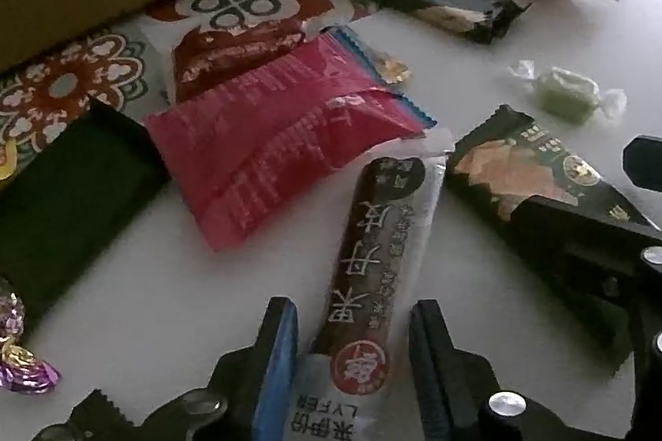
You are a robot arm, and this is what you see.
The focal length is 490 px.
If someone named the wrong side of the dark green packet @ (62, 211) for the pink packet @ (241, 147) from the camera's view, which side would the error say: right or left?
Left
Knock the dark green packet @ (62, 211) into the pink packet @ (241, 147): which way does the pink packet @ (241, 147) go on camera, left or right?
Right
